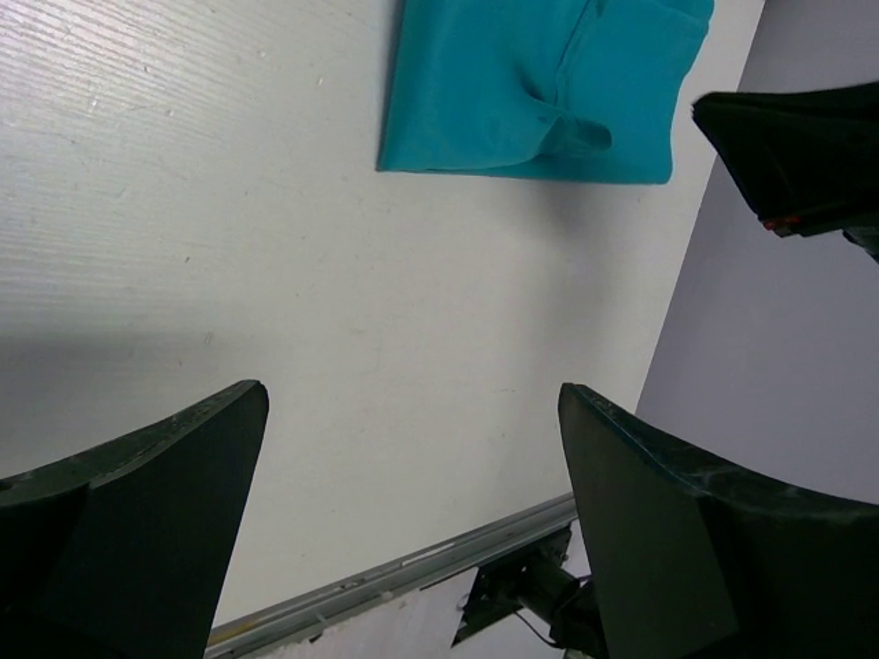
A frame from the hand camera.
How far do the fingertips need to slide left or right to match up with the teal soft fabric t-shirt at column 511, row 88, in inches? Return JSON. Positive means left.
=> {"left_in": -2.4}
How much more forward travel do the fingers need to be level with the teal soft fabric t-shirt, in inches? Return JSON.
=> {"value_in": 11.4}
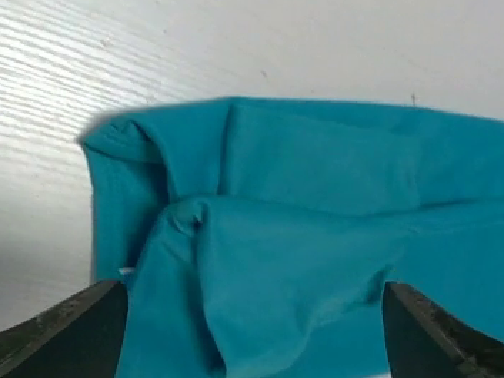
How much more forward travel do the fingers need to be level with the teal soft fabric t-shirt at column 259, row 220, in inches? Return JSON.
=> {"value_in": 4.2}
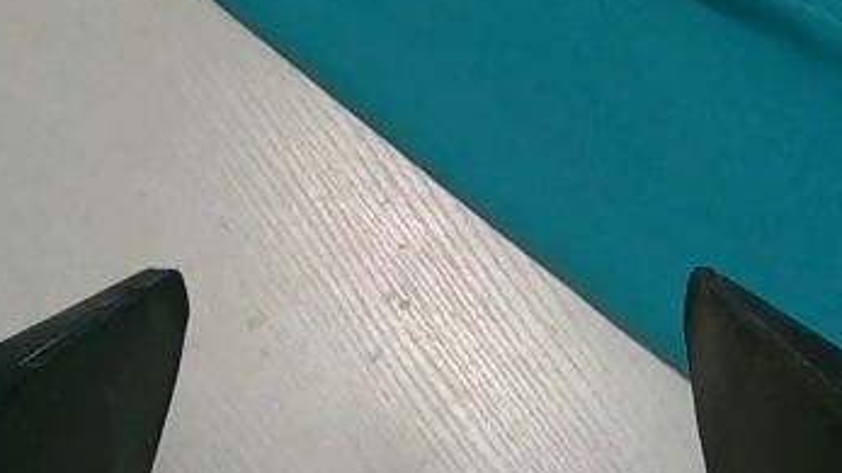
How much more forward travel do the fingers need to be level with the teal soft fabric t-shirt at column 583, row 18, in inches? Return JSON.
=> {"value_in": 8.9}
